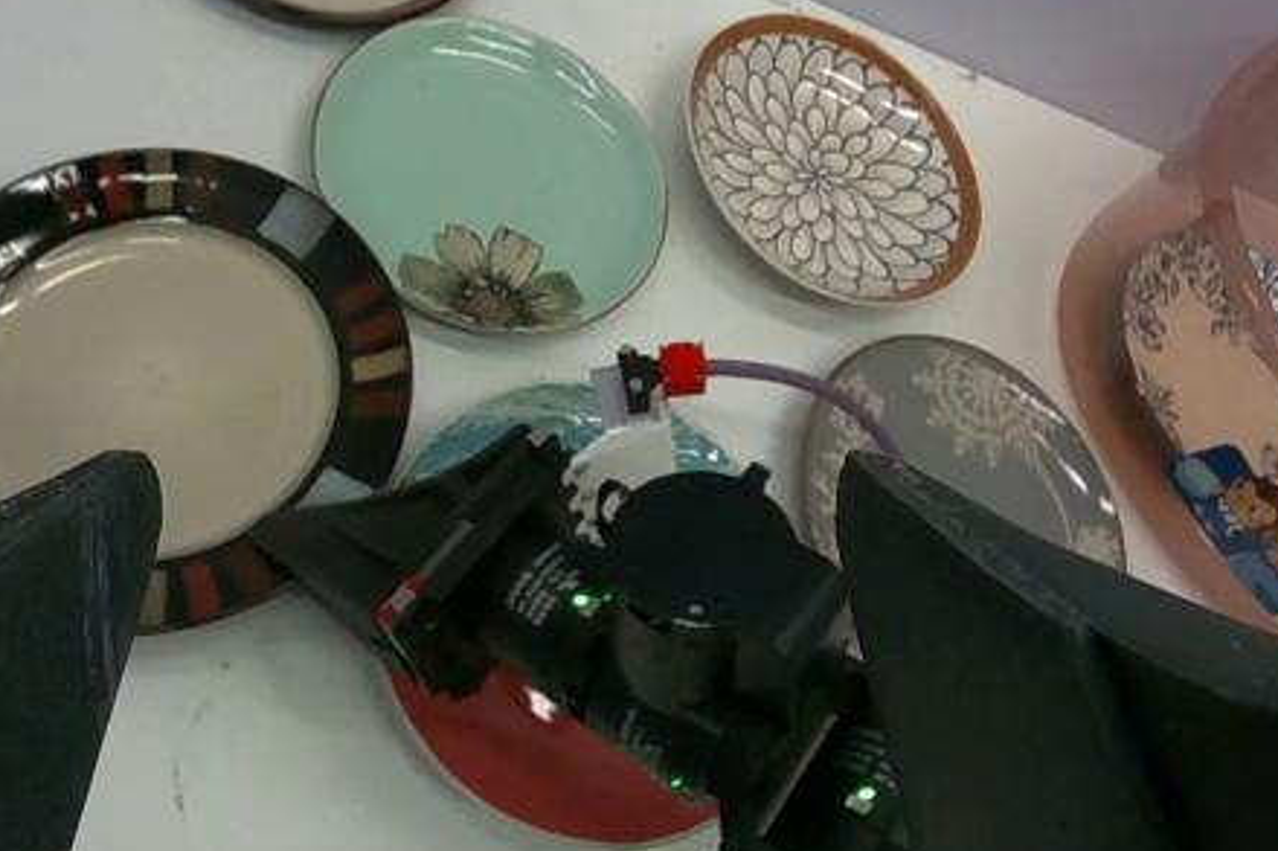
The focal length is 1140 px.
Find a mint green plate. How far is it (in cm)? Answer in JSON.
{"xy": [495, 172], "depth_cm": 61.0}
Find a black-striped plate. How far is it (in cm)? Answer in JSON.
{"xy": [13, 239], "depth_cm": 49.8}
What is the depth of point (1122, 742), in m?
0.078
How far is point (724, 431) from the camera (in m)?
0.599
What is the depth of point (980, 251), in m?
0.724
